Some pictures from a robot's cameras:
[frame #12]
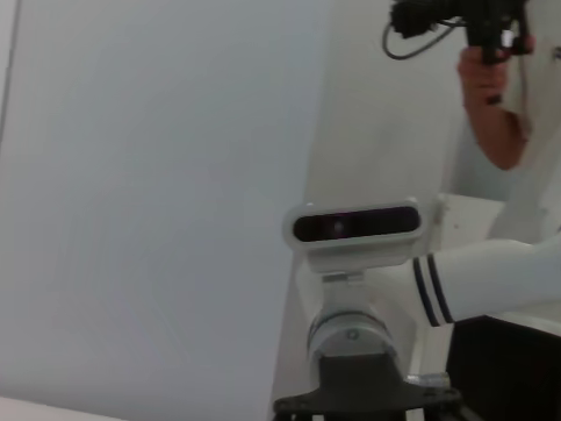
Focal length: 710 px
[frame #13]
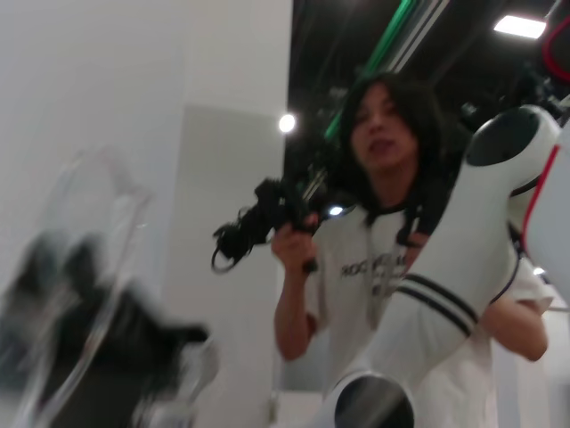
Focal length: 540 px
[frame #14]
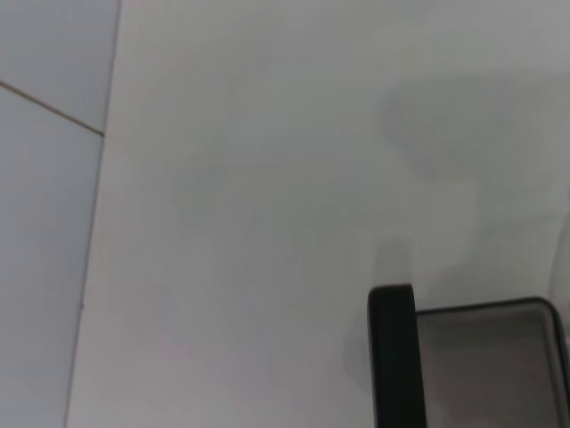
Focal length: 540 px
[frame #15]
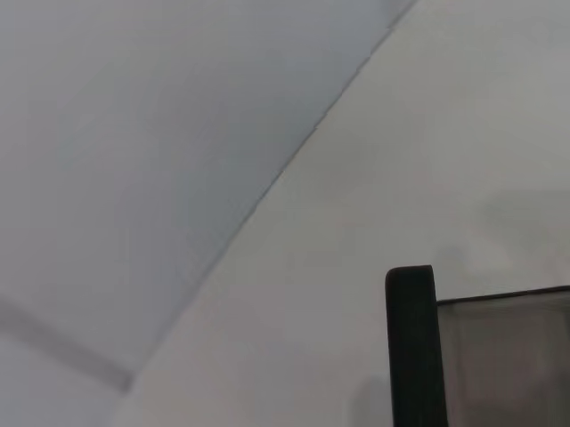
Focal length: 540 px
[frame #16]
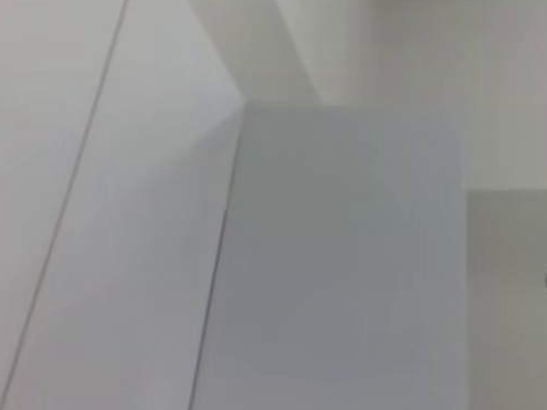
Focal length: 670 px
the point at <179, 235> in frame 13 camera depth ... 182.3 cm
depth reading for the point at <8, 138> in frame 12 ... 85.6 cm
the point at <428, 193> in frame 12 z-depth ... 177.6 cm
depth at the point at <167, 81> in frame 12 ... 88.1 cm
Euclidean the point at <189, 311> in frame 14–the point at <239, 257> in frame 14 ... 5.1 cm
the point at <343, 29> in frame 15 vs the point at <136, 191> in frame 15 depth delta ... 7.9 cm
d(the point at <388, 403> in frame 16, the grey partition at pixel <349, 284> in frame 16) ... 18.5 cm
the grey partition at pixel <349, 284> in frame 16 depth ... 103.9 cm
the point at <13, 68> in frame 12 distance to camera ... 85.7 cm
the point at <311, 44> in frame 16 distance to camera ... 175.2 cm
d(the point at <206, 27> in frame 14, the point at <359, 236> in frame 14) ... 22.9 cm
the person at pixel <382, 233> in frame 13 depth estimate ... 108.0 cm
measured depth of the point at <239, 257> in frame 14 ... 35.0 cm
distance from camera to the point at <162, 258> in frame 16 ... 92.5 cm
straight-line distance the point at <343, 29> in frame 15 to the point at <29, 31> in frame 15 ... 26.3 cm
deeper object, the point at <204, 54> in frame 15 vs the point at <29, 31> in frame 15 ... the point at <204, 54> in frame 15
